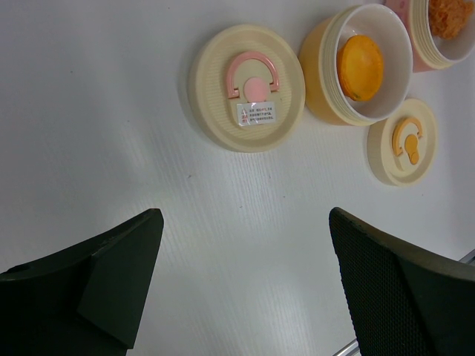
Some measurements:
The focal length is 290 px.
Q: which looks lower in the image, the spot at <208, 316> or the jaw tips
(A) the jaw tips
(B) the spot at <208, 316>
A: B
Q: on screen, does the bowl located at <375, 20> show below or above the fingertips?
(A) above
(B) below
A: A
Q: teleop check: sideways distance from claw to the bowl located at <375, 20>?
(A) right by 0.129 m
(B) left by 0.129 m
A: A
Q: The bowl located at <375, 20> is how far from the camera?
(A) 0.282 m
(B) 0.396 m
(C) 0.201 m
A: A
